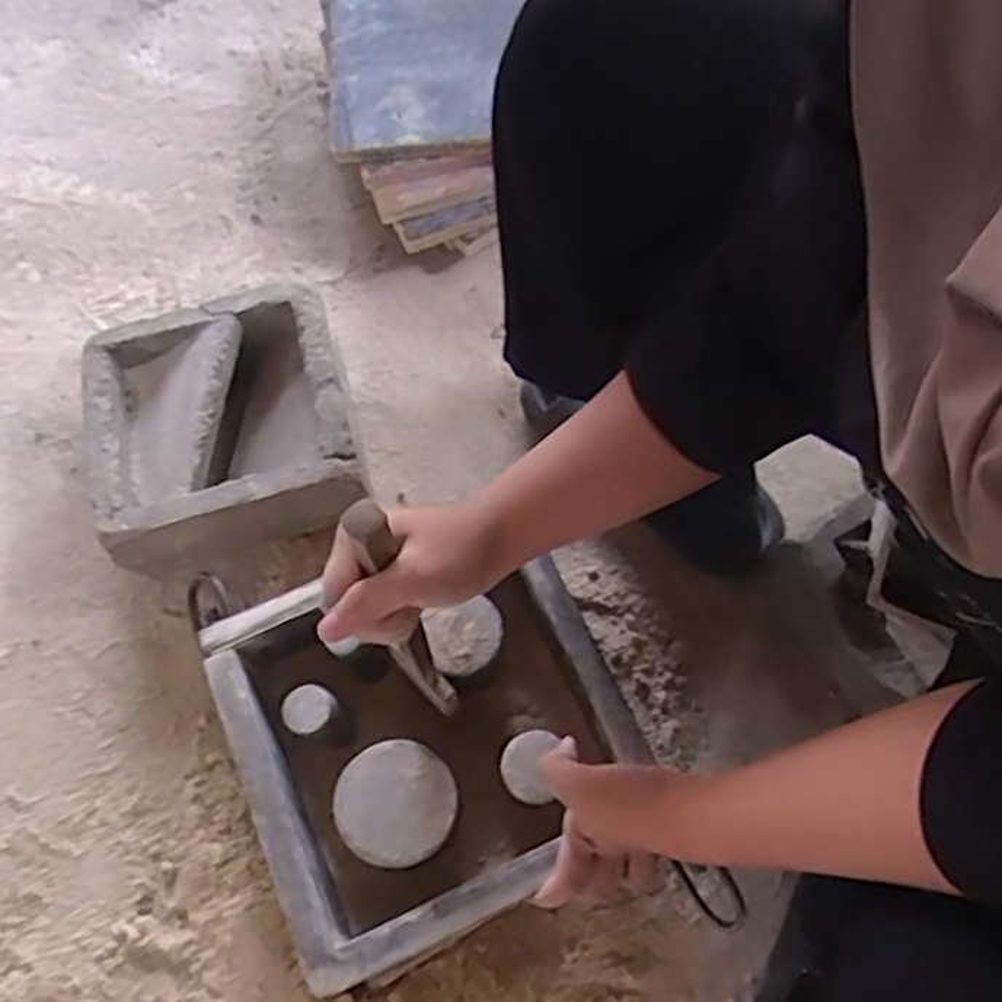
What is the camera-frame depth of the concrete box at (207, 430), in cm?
74.1
